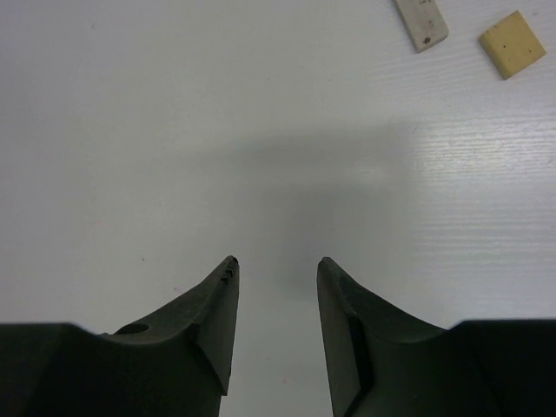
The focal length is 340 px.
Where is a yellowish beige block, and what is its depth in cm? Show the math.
Pixel: (510, 43)
Opposite edges: (497, 23), (526, 66)
Size in pixels = sqrt((526 - 497)**2 + (66 - 23)**2) = 52 px
Real size ~ 3.2 cm
Distance from the camera = focal length * real size / size in pixels = 340 * 3.2 / 52 = 20.9 cm
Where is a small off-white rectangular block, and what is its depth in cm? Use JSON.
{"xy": [426, 25], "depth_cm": 21.9}
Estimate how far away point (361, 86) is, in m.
0.244
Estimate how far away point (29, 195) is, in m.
0.362
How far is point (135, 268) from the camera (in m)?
0.333
